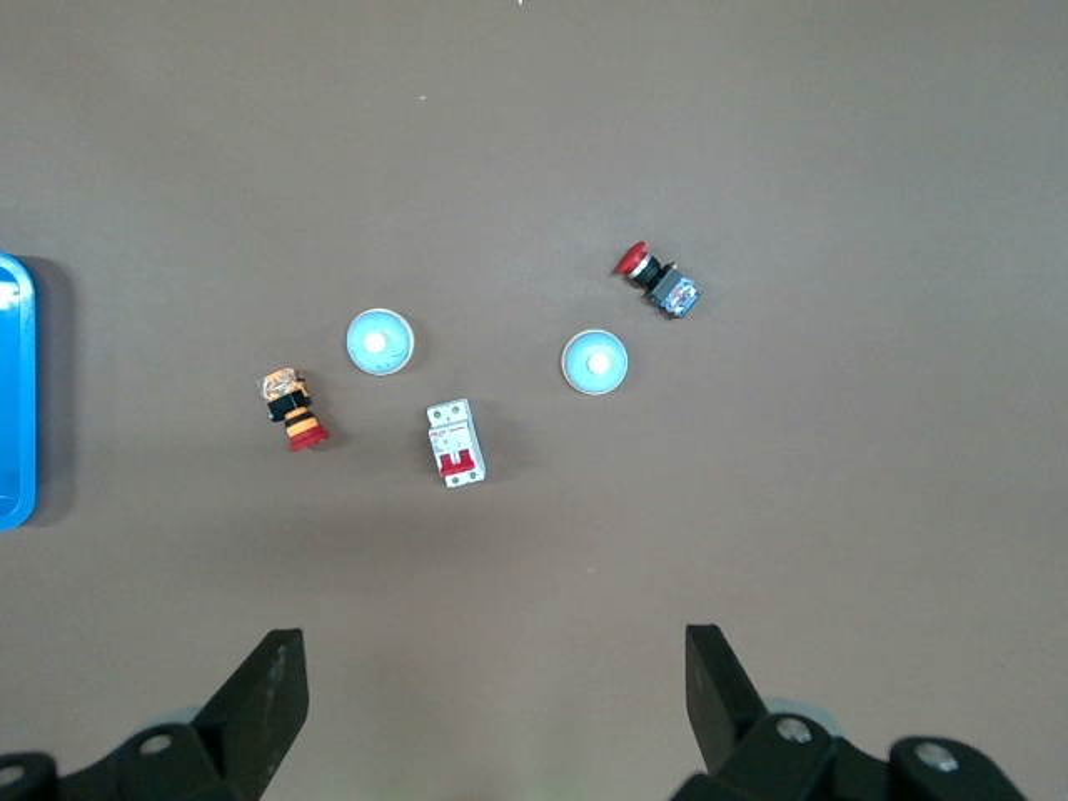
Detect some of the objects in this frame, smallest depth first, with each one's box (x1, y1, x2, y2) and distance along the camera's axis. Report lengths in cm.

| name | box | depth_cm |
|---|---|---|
| white circuit breaker | [427, 399, 486, 487] | 58.4 |
| blue plastic tray | [0, 254, 37, 531] | 59.1 |
| light blue round button | [347, 309, 414, 375] | 59.5 |
| light blue round button | [562, 329, 627, 395] | 60.6 |

